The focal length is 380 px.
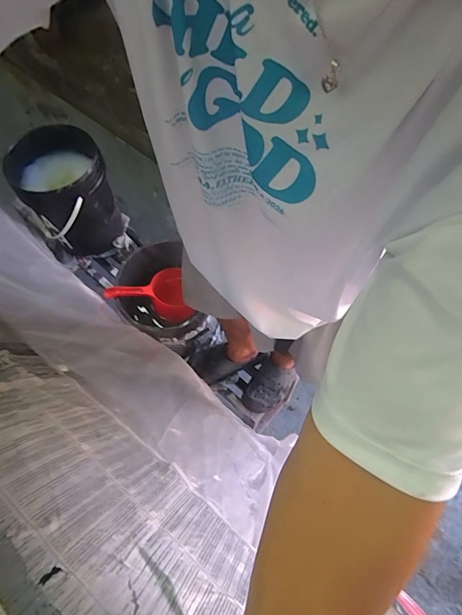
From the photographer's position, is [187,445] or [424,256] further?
[187,445]

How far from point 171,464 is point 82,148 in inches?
50.62

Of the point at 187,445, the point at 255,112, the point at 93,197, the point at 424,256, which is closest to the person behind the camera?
the point at 424,256

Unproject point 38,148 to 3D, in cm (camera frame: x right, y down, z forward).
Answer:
(-67.1, -55.3, 134.6)

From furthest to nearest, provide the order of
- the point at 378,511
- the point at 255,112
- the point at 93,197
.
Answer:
1. the point at 93,197
2. the point at 255,112
3. the point at 378,511

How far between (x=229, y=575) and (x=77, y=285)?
0.769 meters

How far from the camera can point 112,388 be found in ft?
2.061

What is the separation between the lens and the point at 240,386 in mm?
1230

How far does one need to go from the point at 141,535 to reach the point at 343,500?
25.5cm

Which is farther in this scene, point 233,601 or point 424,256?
point 233,601

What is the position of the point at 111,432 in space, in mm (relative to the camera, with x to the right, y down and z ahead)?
(-160, 168, 505)

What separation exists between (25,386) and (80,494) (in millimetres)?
165

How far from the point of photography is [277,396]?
1200mm

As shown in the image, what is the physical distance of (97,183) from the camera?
129.7cm

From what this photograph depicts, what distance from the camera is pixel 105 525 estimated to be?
36.8 centimetres

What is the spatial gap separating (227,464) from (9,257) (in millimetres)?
867

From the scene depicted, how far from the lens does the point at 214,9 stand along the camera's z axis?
0.214m

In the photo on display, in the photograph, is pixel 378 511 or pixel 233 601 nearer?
pixel 378 511

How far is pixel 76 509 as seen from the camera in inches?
14.40

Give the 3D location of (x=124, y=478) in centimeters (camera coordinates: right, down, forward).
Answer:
(-12.3, 19.8, 43.5)

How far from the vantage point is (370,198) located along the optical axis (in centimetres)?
22.2

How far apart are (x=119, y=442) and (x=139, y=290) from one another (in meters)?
0.700

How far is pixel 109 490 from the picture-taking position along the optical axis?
40.6 cm
